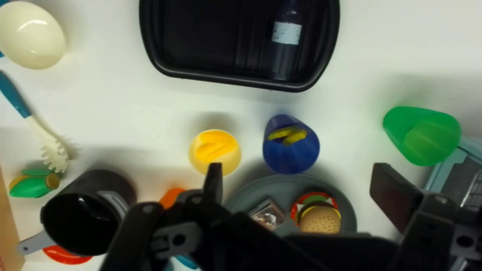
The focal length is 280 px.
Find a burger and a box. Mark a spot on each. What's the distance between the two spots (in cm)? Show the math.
Burger: at (319, 218), depth ≈ 44.3 cm
Box: at (269, 214), depth ≈ 48.1 cm
Difference in the image plane ≈ 7.8 cm
Depth difference = 48.1 - 44.3 = 3.8 cm
Total distance = sqrt(difference in the image plane^2 + depth difference^2) = sqrt(7.8^2 + 3.8^2) = 8.7 cm
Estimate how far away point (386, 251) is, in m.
0.09
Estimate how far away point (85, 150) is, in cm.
45.1
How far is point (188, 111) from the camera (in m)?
0.43
